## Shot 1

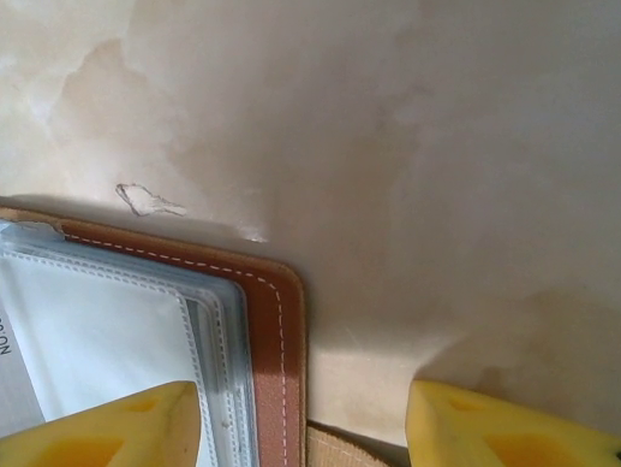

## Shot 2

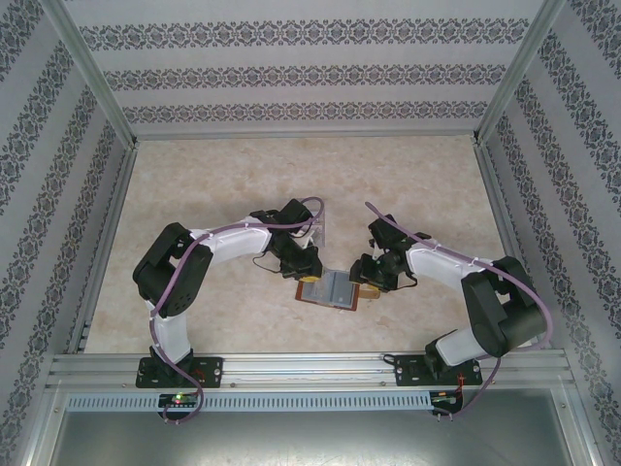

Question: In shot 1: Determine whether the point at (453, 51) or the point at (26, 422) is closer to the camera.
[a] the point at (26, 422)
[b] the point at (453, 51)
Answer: b

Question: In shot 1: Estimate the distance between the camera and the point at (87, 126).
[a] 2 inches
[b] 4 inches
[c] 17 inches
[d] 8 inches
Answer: b

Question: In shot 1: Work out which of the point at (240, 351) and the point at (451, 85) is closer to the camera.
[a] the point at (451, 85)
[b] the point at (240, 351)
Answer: a

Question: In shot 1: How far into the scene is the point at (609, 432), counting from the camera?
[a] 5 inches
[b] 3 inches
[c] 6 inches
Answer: b

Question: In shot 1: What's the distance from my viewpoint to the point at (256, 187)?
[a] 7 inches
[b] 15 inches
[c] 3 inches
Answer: c

